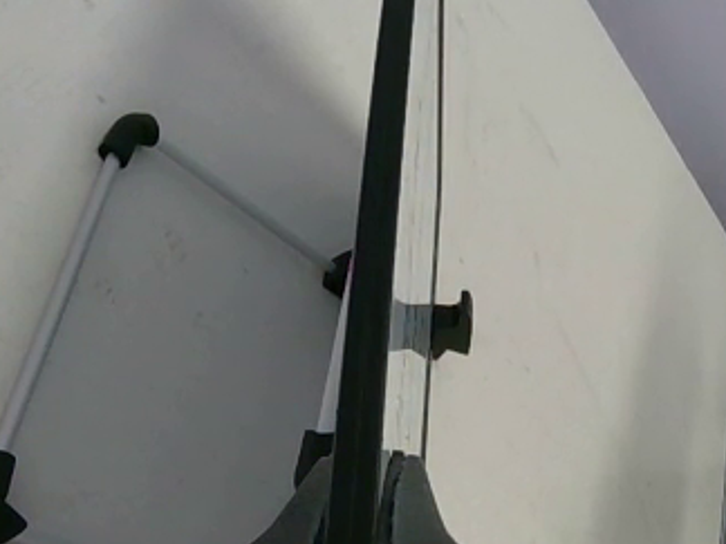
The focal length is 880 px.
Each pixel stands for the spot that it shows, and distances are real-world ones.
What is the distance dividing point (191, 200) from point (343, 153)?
9.9cm

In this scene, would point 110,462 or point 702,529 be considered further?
point 702,529

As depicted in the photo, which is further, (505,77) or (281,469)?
(505,77)

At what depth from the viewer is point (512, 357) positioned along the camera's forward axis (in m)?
0.450

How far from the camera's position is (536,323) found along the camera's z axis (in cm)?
48.1

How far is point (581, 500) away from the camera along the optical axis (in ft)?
1.477

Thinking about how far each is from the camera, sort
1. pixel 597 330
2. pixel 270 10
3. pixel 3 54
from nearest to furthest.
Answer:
pixel 3 54 < pixel 270 10 < pixel 597 330

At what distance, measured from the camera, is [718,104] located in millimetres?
801

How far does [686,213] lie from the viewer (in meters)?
0.742

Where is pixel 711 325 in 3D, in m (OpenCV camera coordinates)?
(0.281, 0.043, 0.700)

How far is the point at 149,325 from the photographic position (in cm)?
29.0

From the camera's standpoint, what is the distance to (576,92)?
0.643 metres

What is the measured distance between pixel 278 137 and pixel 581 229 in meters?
0.262

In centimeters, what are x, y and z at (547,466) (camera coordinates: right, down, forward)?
(9.4, 9.9, 43.7)

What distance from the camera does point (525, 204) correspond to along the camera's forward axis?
1.709 ft

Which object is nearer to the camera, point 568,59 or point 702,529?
point 702,529

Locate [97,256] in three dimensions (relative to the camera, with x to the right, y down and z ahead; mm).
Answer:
(-84, -4, 285)

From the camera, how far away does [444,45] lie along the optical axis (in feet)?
1.682

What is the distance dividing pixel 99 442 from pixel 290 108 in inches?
7.11

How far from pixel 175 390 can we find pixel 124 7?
0.144m

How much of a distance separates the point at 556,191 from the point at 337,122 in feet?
0.663

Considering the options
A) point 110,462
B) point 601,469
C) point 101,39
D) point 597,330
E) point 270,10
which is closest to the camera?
point 110,462

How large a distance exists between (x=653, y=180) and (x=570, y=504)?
34.9 cm
